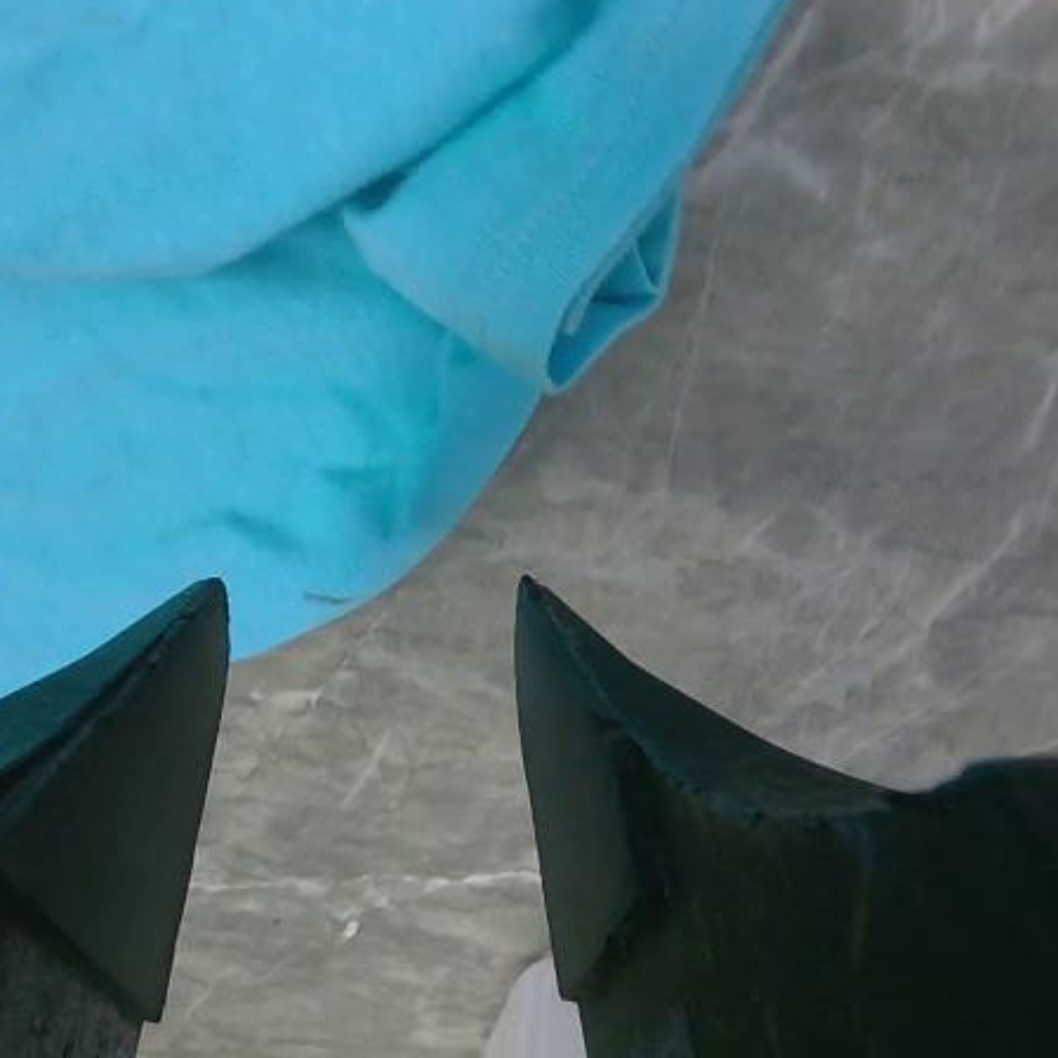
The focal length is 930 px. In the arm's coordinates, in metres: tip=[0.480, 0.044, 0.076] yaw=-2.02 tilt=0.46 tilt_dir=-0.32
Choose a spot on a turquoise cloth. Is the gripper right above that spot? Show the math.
Turquoise cloth: pixel (86, 269)
Going straight down, the gripper lands at: (393, 470)
Error right in the picture ≈ -0.053 m
Error up in the picture ≈ 0.047 m
Picture right, in the arm's axes = (cos(yaw), sin(yaw)) = (cos(-2.02), sin(-2.02)) = (-0.434, -0.901)
Picture up, in the arm's axes = (-sin(yaw), cos(yaw)) = (0.901, -0.434)
Move = error right × picture right + error up × picture up = -0.053 × (-0.434, -0.901) + 0.047 × (0.901, -0.434) = (0.065, 0.027) m
Target = tip + move = (0.480, 0.044) + (0.065, 0.027) = (0.545, 0.071) m
Distance to move = √(0.065² + 0.027²) = 0.070 m
Lined up (within 0.02 m)? 0.070 ≥ 0.02, so no
